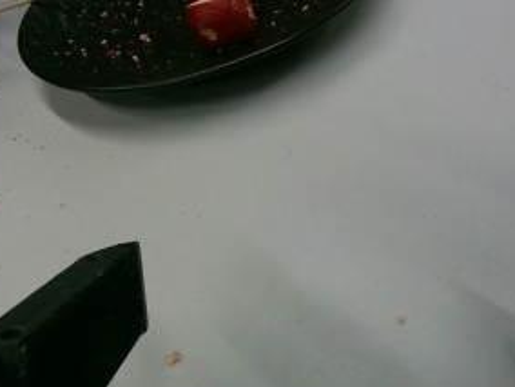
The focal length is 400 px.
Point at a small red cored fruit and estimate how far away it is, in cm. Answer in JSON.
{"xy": [220, 19], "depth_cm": 17.3}
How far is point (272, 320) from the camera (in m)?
0.12
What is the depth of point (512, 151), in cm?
13.8
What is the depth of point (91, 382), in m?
0.07
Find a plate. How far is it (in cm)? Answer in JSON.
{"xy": [100, 46], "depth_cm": 21.0}
